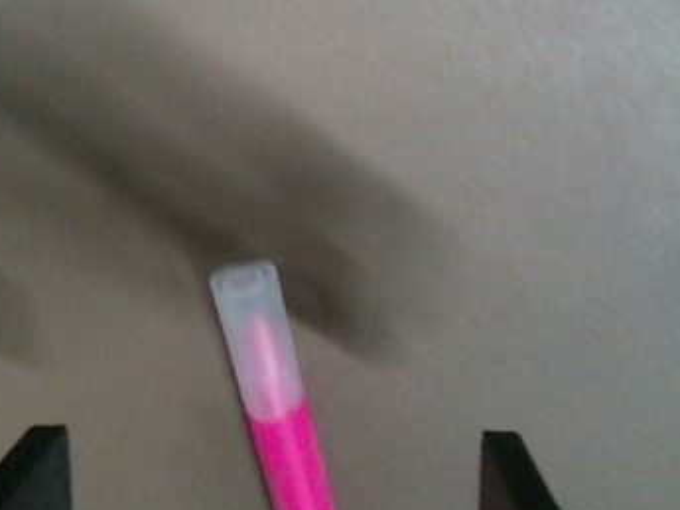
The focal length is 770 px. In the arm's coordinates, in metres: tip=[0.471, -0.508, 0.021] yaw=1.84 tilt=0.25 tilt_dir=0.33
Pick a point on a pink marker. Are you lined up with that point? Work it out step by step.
Pink marker: at (288, 473)
Going straight down, the gripper lands at: (278, 432)
Offset right in the image ≈ 0.002 m
Offset up in the image ≈ -0.013 m
Image right, in the arm's axes = (cos(yaw), sin(yaw)) = (cos(1.84), sin(1.84)) = (-0.266, 0.964)
Image up, in the arm's axes = (-sin(yaw), cos(yaw)) = (-0.964, -0.266)
Move = offset right × image right + offset up × image up = 0.002 × (-0.266, 0.964) + (-0.013) × (-0.964, -0.266) = (0.012, 0.005) m
Goal = tip + move = (0.471, -0.508) + (0.012, 0.005) = (0.483, -0.503) m
Length of the move = √(0.012² + 0.005²) = 0.013 m
Lined up (within 0.02 m)? 0.013 < 0.02, so yes
